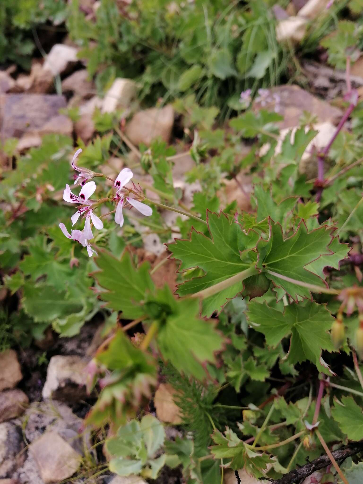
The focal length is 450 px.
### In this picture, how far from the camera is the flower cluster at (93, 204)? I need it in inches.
around 9.0 inches

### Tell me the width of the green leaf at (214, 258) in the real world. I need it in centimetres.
around 5.3 centimetres

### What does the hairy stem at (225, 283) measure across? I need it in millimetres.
around 3 millimetres

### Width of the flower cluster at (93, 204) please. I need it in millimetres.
around 43 millimetres

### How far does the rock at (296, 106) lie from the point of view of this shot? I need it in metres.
around 0.486 metres

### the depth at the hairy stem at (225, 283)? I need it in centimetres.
around 20.9 centimetres

